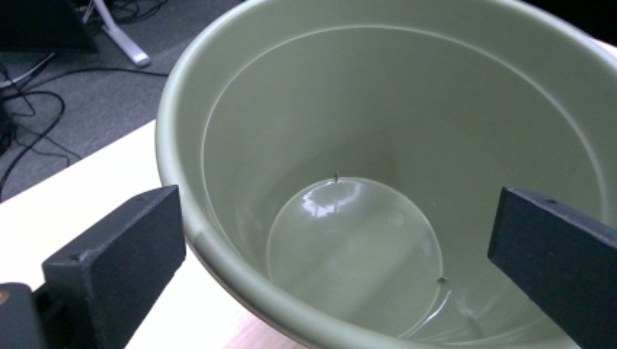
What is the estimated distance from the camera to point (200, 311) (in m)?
0.273

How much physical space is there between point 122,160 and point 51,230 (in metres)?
0.098

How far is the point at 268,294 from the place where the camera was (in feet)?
0.280

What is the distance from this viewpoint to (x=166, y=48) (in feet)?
5.206

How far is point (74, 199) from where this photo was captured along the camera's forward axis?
33.6cm

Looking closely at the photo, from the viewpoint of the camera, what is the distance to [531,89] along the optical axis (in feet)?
0.581

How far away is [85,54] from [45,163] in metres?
0.687

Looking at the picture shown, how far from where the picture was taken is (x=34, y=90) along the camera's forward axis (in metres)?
1.422

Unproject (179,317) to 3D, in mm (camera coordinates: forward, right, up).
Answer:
(270, -111, -123)

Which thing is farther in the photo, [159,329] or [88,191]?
[88,191]

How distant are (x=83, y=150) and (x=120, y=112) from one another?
8.66 inches

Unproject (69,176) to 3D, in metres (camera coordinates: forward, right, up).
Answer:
(0.353, -0.270, -0.002)

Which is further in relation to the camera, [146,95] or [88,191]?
[146,95]

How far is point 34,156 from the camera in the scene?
121.1cm

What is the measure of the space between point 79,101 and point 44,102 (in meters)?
0.147

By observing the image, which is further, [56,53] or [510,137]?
[56,53]

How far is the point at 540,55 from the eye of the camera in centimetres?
17.1
